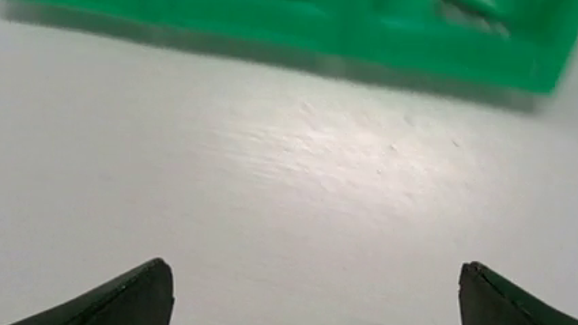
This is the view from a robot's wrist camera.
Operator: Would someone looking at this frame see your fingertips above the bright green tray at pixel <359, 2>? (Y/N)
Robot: N
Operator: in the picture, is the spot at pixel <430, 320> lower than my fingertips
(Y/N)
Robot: Y
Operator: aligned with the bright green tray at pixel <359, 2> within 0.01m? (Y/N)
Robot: N
